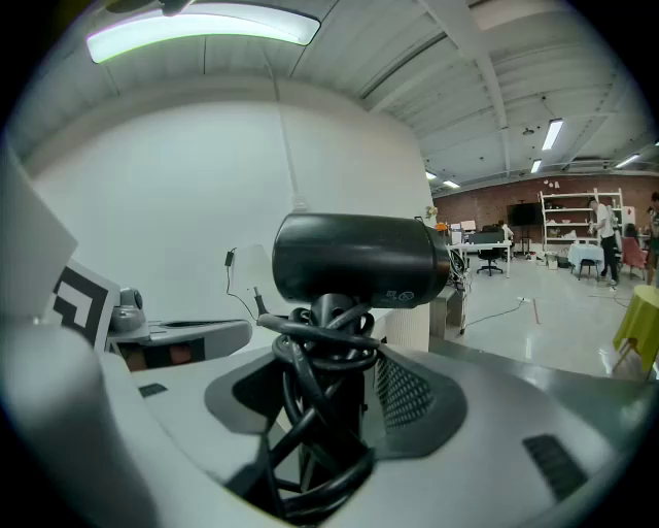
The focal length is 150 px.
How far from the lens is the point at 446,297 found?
1.278m

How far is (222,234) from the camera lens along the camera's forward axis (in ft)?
2.359

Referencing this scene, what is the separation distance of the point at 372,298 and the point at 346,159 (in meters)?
1.326

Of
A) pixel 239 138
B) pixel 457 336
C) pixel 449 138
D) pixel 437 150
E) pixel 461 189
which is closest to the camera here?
pixel 239 138

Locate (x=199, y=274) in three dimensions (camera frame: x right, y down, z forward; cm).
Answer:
(-68.3, 4.7, 66.3)

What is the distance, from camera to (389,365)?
0.080 m

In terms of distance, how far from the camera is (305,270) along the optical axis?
0.104 meters

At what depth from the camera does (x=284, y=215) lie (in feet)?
2.919

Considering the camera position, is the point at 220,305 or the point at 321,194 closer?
the point at 220,305

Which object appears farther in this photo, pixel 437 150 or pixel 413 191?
pixel 437 150

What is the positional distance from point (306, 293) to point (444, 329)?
70.95 inches

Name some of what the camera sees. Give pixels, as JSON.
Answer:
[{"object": "coiled cord", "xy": [310, 356]}]

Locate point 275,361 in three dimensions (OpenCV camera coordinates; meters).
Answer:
(-0.032, 0.055, 0.079)

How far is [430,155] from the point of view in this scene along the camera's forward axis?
2502 mm

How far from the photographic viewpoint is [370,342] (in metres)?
0.088

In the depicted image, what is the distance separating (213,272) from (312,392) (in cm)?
87.9

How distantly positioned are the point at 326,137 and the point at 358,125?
47.2 centimetres

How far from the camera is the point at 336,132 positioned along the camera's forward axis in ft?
3.409
